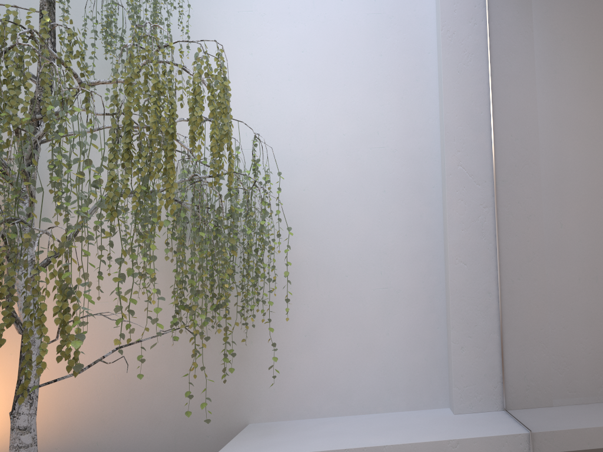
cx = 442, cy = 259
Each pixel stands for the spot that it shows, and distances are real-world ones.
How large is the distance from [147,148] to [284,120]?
4.11 feet

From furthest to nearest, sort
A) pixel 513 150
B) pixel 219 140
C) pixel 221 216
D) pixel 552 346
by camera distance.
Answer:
pixel 513 150, pixel 221 216, pixel 219 140, pixel 552 346

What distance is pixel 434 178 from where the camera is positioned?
3108 mm

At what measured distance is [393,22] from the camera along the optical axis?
10.4 feet

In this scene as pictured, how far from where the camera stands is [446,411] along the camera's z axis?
9.50 feet

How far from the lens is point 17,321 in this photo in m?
2.20

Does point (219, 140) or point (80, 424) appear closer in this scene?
point (219, 140)

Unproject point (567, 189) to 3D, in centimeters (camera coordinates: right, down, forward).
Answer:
(46, -26, 182)

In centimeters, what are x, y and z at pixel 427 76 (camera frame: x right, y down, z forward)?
(-11, -117, 316)

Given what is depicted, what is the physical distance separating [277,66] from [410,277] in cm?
155

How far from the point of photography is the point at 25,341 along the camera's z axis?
58.7 inches

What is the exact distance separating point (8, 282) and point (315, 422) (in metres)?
1.66

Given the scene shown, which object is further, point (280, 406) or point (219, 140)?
point (280, 406)

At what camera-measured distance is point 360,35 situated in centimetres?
314

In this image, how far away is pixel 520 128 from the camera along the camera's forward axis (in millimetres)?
2399

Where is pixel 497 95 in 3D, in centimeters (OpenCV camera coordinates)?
(31, -94, 284)

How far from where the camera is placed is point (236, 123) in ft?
9.82

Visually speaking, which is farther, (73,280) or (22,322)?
(73,280)

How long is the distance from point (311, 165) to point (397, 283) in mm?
899

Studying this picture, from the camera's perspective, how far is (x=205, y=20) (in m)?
3.03

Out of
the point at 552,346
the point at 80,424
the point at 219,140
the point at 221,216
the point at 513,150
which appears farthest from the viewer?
the point at 80,424

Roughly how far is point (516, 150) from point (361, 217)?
106cm

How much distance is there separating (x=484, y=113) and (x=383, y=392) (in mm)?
1772
